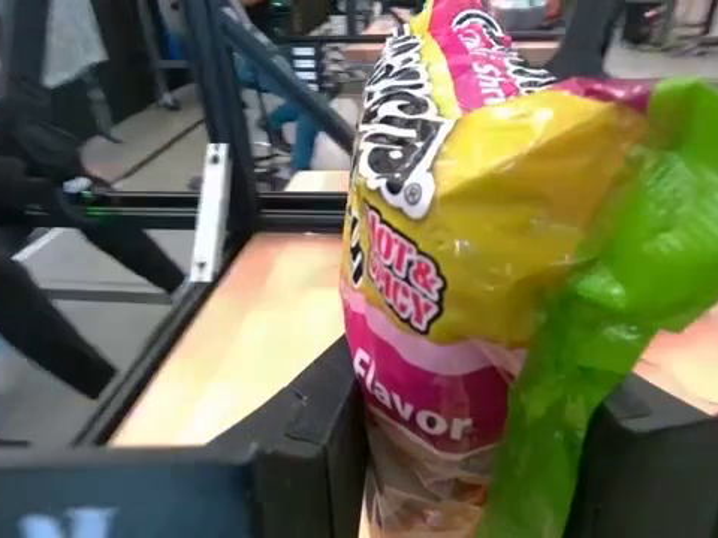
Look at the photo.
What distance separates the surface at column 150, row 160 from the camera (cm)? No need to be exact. Around 299 centimeters
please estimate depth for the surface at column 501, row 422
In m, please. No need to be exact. Around 0.07 meters
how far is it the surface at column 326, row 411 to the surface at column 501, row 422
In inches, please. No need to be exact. Around 1 inch
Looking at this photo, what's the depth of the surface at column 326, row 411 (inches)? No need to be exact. Around 3 inches
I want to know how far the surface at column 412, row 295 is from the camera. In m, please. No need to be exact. Around 0.07 meters
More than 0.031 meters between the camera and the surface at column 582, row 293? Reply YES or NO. YES
